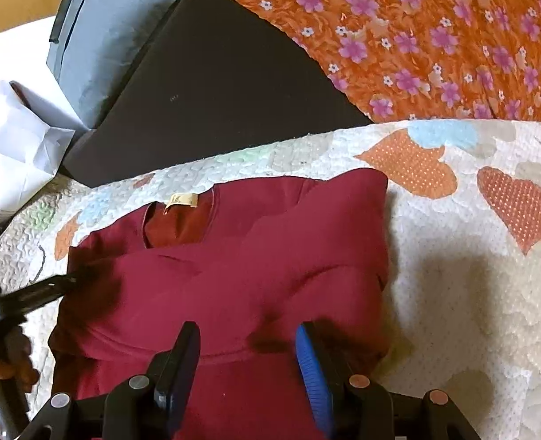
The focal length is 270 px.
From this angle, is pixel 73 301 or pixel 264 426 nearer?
pixel 264 426

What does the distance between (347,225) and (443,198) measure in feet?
0.39

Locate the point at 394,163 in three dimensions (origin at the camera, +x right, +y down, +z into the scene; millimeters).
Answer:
(129, -62, 260)

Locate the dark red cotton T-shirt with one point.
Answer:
(241,283)

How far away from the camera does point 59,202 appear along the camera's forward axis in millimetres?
542

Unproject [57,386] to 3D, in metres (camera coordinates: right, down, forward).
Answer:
(-0.254, 0.191, 0.206)

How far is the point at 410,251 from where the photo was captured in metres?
0.20

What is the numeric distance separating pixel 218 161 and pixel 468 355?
1.209 ft

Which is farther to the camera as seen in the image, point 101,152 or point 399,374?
point 101,152

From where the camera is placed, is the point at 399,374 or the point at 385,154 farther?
the point at 385,154

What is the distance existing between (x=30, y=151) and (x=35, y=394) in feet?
1.74

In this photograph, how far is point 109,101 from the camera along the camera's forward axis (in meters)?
0.39

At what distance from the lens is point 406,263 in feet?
0.62

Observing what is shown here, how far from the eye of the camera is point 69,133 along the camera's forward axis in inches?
21.31

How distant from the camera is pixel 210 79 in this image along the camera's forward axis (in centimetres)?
32.5

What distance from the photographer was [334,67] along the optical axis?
285 mm

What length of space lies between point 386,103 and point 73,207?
2.012 feet

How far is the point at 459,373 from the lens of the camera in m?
0.13

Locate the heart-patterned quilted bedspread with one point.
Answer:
(485, 300)
